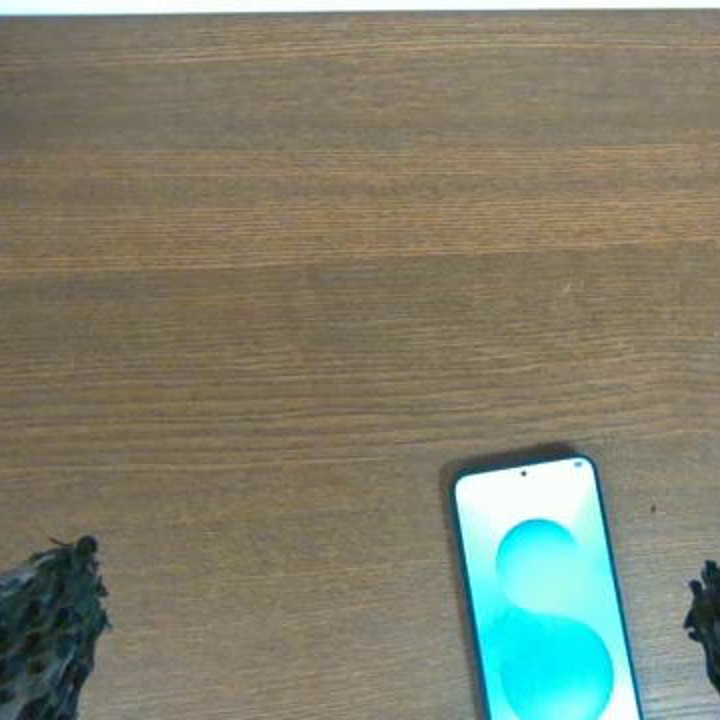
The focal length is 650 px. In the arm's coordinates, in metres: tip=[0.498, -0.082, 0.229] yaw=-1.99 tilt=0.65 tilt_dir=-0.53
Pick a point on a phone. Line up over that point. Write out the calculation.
Phone: at (551, 631)
Spot straight below the gripper: (370, 517)
Error right in the picture ≈ 0.088 m
Error up in the picture ≈ -0.054 m
Picture right, in the arm's axes = (cos(yaw), sin(yaw)) = (cos(-1.99), sin(-1.99)) = (-0.407, -0.913)
Picture up, in the arm's axes = (-sin(yaw), cos(yaw)) = (0.913, -0.407)
Move = error right · picture right + error up · picture up = 0.088 · (-0.407, -0.913) + (-0.054) · (0.913, -0.407) = (-0.085, -0.058) m
Target = tip + move = (0.498, -0.082) + (-0.085, -0.058) = (0.413, -0.140) m
Distance to move = √((-0.085)² + (-0.058)²) = 0.103 m
Lined up already (within 0.02 m)? 0.103 ≥ 0.02, so no
